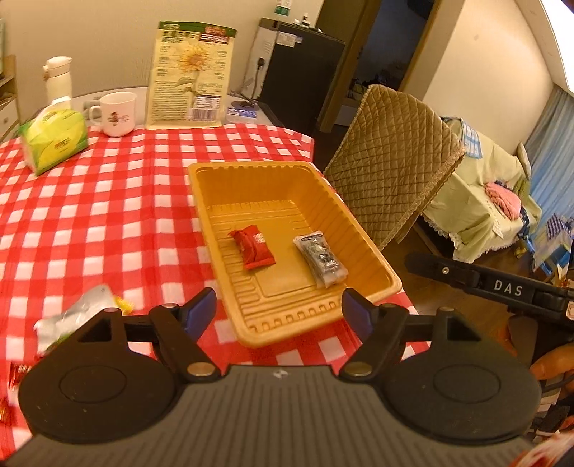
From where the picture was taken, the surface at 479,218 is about 141.1 centimeters away.
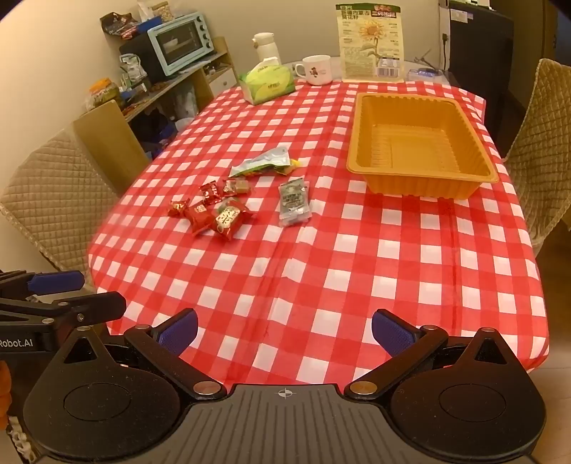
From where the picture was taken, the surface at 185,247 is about 40.2 centimeters away.
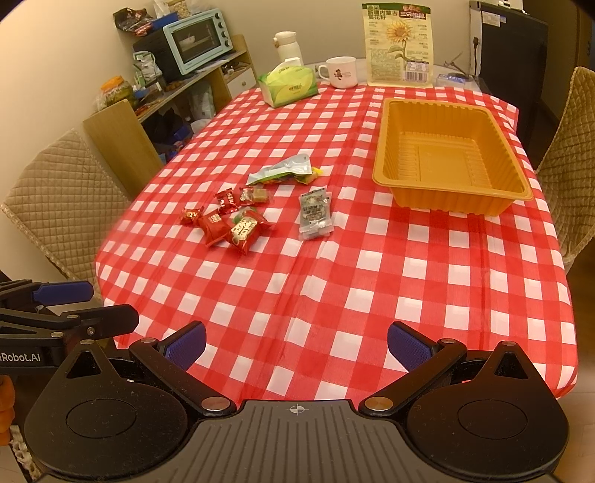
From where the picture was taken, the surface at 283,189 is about 44.9 centimeters away.
